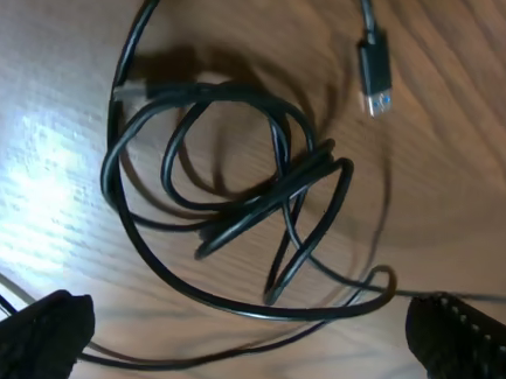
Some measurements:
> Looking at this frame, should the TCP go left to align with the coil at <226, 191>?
Yes.
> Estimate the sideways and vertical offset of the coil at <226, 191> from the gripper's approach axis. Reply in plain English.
The in-plane displacement from the gripper axis to the coil at <226, 191> amounts to 1 cm to the left and 3 cm down.
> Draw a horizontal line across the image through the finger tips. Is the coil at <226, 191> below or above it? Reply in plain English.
The coil at <226, 191> appears above the finger tips in the image.
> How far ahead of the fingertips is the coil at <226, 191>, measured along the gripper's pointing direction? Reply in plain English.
Only counting the approach direction, the coil at <226, 191> is forward of the fingertip plane by 12 cm.
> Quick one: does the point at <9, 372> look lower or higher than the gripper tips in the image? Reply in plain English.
The point at <9, 372> is lower in the image.
